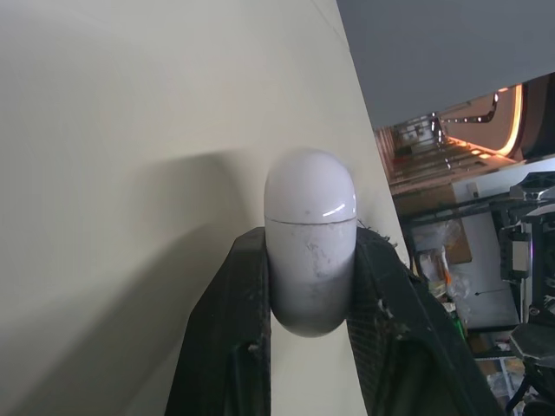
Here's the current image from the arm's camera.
<question>Depth of the surface at (127, 310) from the viewer? Measure in inches. Roughly is fine.</question>
<answer>3</answer>
<question>How far from the camera would you say the surface at (434, 110) is? Measure in inches. Roughly is fine.</question>
<answer>28</answer>
<question>What is the Euclidean distance between the surface at (362, 346) and the surface at (147, 220)? Measure in inches. Roughly is fine.</question>
<answer>2</answer>
<question>Between the surface at (108, 279) and the surface at (434, 110), how far is it? Measure in inches. Roughly is fine.</question>
<answer>30</answer>
